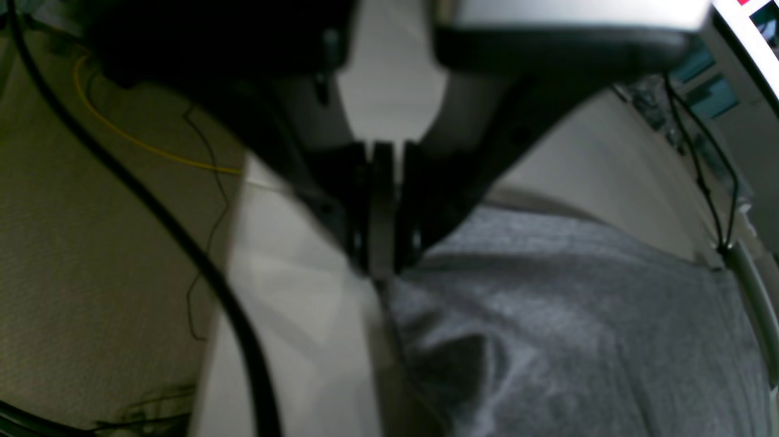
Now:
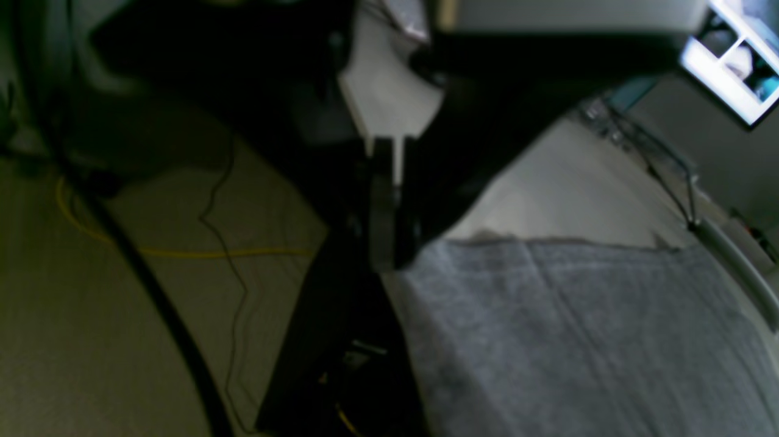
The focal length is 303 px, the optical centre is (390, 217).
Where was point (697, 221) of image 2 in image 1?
[730, 245]
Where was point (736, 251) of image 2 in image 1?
[759, 284]
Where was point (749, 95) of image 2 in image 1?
out of view
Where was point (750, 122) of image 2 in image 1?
out of view
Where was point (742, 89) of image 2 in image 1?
out of view
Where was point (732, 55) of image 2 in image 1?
out of view
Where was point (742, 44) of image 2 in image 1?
out of view
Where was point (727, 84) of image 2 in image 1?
out of view
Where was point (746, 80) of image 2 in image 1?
out of view
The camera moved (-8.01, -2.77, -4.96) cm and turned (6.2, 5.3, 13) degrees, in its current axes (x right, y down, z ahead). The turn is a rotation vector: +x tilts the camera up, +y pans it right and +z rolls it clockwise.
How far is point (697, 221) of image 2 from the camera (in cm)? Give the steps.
Same point in image 1: (730, 245)
Lens distortion: too large to triangulate
Depth ≈ 60.9 cm
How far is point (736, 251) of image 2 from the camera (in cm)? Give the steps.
Same point in image 1: (759, 284)
Lens distortion: too large to triangulate
Depth ≈ 53.9 cm
